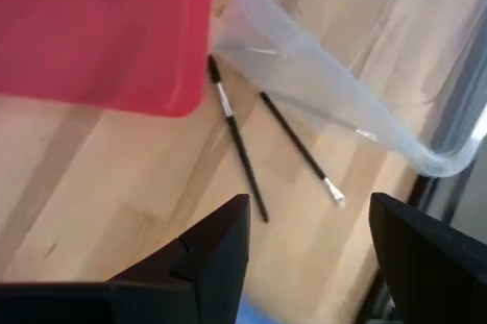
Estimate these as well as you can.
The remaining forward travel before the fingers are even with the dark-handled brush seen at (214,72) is 0.201 m.
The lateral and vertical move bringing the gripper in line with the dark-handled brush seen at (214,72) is 0.072 m left and 0.019 m up.
